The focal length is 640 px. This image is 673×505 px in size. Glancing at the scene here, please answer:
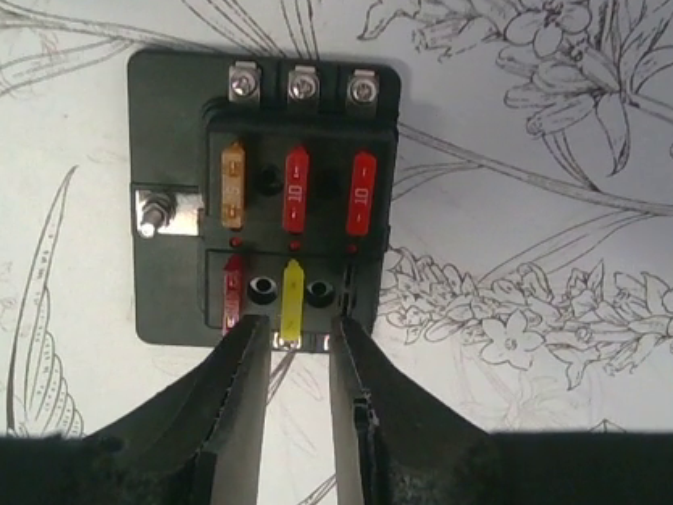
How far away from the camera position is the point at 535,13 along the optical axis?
165 mm

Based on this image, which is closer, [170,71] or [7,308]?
[170,71]

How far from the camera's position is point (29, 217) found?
17.8cm

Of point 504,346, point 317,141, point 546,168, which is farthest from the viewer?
point 504,346

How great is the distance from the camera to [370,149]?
15.9 centimetres

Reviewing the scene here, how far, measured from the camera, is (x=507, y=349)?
20.2 cm

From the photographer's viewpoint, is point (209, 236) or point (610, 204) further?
point (610, 204)

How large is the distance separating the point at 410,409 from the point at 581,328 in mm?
128

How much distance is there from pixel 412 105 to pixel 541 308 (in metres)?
0.075

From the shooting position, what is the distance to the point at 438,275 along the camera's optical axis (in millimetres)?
191

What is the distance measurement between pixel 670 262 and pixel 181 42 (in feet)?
0.507

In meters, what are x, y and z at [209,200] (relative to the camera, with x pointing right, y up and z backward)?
(-0.033, 0.013, -0.161)

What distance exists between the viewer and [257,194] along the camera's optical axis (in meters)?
0.161

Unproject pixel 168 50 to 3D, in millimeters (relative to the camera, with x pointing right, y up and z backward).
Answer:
(-44, 52, -162)

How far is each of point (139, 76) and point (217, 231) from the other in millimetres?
45

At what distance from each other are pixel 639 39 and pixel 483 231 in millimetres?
64

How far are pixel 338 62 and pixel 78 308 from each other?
0.106 meters

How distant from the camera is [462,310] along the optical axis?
196 millimetres

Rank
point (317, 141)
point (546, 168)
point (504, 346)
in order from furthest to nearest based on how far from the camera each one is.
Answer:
point (504, 346) > point (546, 168) > point (317, 141)

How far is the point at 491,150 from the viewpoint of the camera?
0.584 feet

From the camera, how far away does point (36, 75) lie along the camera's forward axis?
0.537 ft

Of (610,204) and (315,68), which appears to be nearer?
(315,68)

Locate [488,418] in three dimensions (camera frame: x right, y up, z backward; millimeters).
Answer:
(50, -55, -212)
